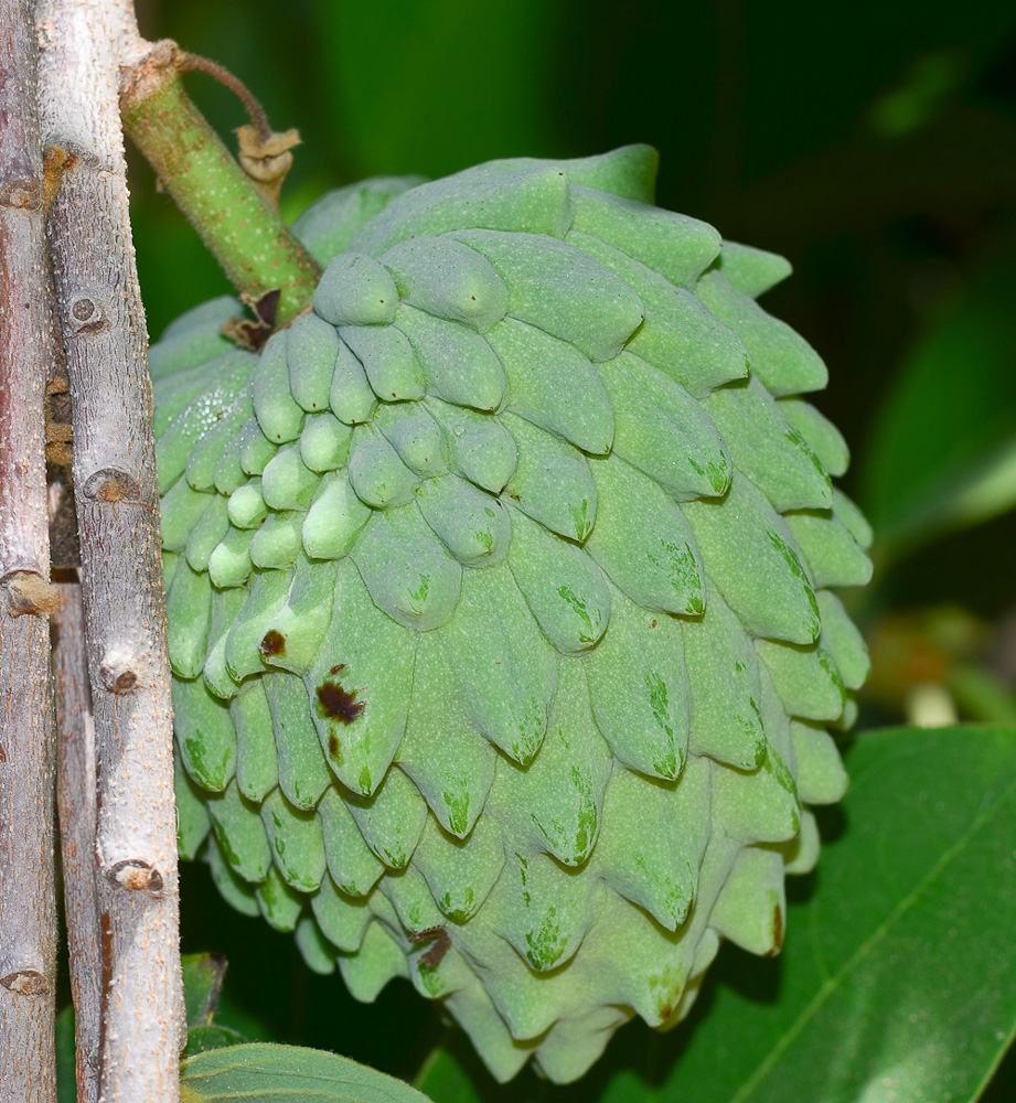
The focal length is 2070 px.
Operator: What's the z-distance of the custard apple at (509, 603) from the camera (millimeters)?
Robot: 216 millimeters
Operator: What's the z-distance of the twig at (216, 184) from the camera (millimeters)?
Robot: 243 millimeters
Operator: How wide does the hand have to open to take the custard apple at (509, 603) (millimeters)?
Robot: 76 millimeters
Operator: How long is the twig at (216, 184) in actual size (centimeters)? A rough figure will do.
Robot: 3 centimeters
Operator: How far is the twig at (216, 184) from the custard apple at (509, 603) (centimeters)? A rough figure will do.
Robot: 7 centimeters
